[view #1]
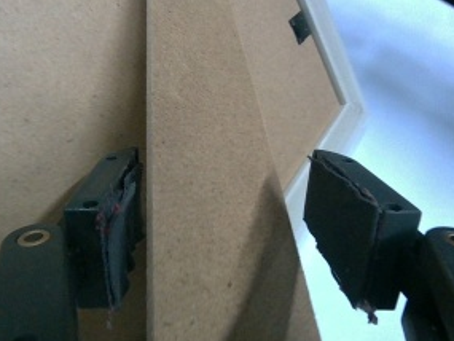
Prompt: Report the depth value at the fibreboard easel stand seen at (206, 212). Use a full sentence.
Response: The estimated depth of the fibreboard easel stand seen at (206, 212) from the camera is 8.7 cm.

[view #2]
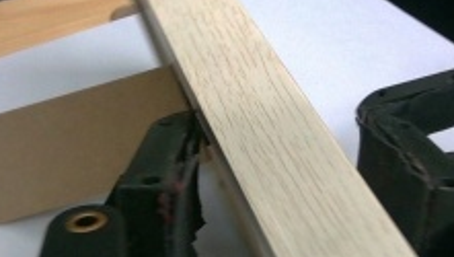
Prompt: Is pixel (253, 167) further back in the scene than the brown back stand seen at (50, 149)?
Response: Nope

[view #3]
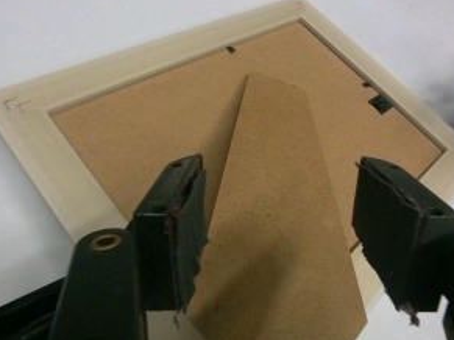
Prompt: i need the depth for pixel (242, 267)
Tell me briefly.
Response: The image puts pixel (242, 267) at a depth of 11.8 cm.

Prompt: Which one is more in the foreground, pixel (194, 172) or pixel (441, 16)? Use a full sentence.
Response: Between pixel (441, 16) and pixel (194, 172), the nearer to the camera turns out to be pixel (194, 172).

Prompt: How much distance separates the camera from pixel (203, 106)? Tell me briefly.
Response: Looking through the camera, pixel (203, 106) is about 20.8 cm away.

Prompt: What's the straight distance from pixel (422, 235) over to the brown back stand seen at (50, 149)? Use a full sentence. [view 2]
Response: As the crow flies, pixel (422, 235) to the brown back stand seen at (50, 149) is 19.7 cm.

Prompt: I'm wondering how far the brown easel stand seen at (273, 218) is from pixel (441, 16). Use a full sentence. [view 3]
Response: The 3D distance between pixel (441, 16) and the brown easel stand seen at (273, 218) comes to 38.8 cm.

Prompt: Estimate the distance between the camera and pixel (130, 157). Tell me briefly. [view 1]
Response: Pixel (130, 157) is at a depth of 9.2 cm.

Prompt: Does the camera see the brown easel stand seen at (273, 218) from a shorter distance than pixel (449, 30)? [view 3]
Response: Yep

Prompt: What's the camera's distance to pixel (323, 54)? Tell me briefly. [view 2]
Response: The depth of pixel (323, 54) is 42.2 cm.

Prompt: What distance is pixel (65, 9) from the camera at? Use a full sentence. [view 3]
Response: As far as I can tell, pixel (65, 9) is 24.9 cm from the camera.

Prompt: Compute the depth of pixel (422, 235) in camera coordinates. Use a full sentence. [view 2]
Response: Seen from the camera, pixel (422, 235) lies at a depth of 7.7 cm.

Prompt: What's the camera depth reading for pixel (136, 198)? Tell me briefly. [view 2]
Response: Pixel (136, 198) is at a depth of 7.6 cm.

